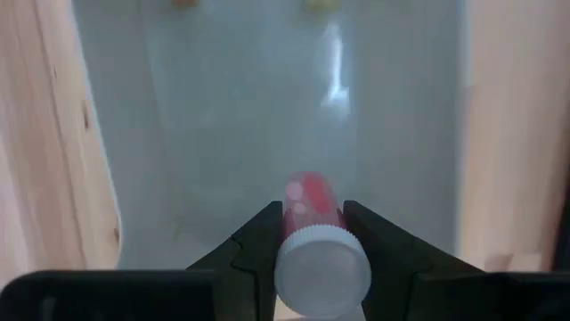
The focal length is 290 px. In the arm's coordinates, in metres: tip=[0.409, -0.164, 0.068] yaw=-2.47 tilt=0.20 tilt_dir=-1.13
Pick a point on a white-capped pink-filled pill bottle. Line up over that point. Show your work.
White-capped pink-filled pill bottle: at (314, 245)
Where the gripper would land: (313, 211)
Offset right in the picture ≈ -0.005 m
Offset up in the picture ≈ 0.004 m
Picture right, in the arm's axes = (cos(yaw), sin(yaw)) = (cos(-2.47), sin(-2.47)) = (-0.783, -0.622)
Picture up, in the arm's axes = (-sin(yaw), cos(yaw)) = (0.622, -0.783)
Move = offset right × picture right + offset up × picture up = -0.005 × (-0.783, -0.622) + 0.004 × (0.622, -0.783) = (0.006, 0.000) m
New position = tip + move = (0.409, -0.164) + (0.006, 0.000) = (0.415, -0.164) m
Distance to move = √(0.006² + 0.000²) = 0.006 m
Lined up before moving (within 0.02 m)? 0.006 < 0.02, so yes
